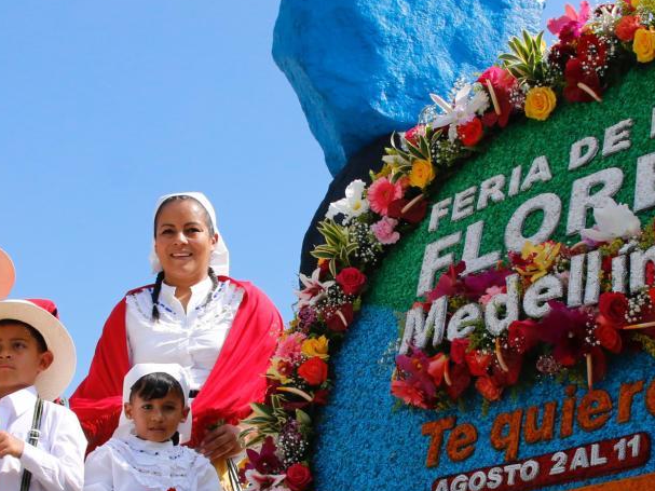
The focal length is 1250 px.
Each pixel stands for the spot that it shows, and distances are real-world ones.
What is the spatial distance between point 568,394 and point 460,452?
51 centimetres

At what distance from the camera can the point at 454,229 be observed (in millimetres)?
5462

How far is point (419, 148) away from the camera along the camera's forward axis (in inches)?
227

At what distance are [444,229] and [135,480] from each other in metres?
1.70

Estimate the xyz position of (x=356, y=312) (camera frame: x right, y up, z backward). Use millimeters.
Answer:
(132, -302, -5670)

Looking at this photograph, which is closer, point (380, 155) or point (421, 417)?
point (421, 417)

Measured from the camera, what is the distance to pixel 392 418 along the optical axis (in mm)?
5109

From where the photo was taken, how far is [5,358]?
17.9ft

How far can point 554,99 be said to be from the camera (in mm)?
5220

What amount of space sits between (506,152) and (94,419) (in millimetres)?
2228

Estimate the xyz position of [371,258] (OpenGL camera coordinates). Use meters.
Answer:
(0.20, -0.06, -5.75)

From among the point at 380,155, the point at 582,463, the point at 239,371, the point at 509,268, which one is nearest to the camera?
the point at 582,463

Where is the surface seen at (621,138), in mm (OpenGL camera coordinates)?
(1149, 418, -4849)

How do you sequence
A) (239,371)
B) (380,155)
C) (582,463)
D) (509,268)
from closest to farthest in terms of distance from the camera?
(582,463) → (509,268) → (239,371) → (380,155)

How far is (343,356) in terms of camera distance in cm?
560

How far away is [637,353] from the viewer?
13.9 ft

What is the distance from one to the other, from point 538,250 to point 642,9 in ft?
3.71

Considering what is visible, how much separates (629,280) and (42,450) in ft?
8.02

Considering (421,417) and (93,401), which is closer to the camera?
(421,417)

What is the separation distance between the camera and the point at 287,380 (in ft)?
18.2

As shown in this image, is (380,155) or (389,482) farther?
(380,155)

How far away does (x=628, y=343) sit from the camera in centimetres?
425

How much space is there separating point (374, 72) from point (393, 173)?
1.36m
